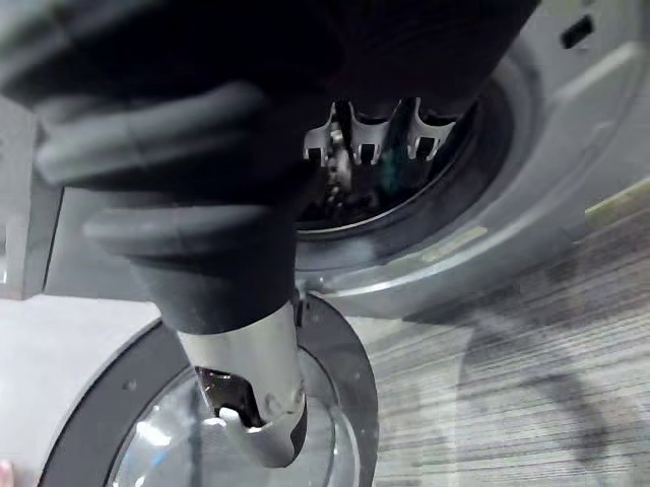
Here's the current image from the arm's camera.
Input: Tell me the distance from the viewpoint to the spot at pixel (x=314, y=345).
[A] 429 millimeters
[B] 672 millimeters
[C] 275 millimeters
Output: A
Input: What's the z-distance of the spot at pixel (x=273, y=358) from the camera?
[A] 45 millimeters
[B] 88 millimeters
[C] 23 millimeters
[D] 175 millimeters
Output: B
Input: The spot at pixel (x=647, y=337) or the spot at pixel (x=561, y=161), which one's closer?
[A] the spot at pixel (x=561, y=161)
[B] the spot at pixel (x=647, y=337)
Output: A
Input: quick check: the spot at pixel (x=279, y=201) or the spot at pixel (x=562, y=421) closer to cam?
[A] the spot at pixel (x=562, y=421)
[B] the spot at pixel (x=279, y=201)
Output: B
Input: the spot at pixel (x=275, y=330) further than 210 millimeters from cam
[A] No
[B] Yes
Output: A
